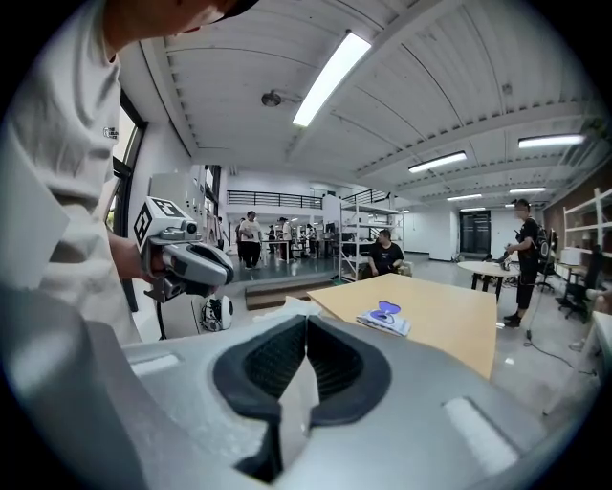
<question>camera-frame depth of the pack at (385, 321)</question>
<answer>About 53.3cm.</answer>
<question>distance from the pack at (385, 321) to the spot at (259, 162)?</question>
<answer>About 327.6cm.</answer>
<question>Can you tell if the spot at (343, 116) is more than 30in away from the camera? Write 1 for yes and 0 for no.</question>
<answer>1</answer>
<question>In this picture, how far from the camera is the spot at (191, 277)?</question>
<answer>About 16.7cm.</answer>
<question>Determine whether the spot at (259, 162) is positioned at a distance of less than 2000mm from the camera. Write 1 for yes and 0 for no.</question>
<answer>0</answer>
